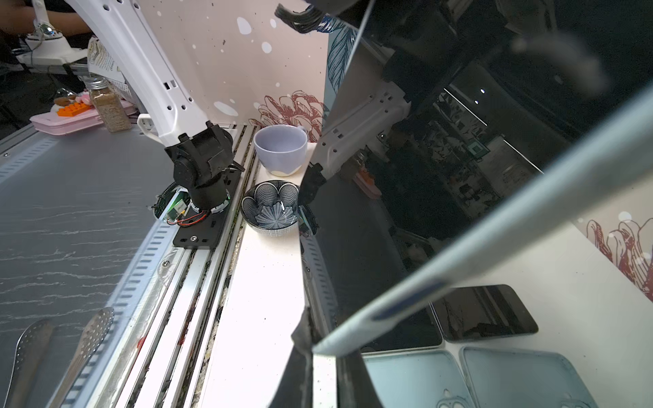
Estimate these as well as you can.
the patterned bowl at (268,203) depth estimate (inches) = 17.5
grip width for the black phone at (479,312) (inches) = 2.9
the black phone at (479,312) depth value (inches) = 13.7
